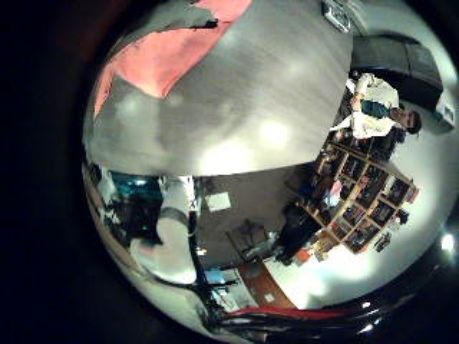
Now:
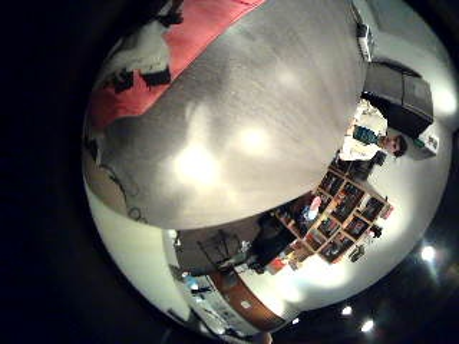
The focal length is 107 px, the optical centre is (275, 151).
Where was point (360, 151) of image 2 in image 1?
[374, 126]
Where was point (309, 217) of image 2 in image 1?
[330, 203]
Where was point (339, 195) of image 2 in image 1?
[362, 180]
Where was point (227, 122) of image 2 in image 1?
[213, 100]
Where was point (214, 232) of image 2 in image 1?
[240, 222]
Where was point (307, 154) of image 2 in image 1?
[286, 119]
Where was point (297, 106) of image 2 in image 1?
[259, 83]
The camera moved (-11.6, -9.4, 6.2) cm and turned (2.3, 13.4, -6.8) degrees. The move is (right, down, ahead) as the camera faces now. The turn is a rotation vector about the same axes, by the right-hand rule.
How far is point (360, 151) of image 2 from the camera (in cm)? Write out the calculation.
Same point in image 1: (374, 126)
Lens distortion: too large to triangulate
Depth: about 84.4 cm
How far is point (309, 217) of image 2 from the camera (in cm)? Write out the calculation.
Same point in image 1: (330, 203)
Lens distortion: too large to triangulate
Depth: about 123.4 cm
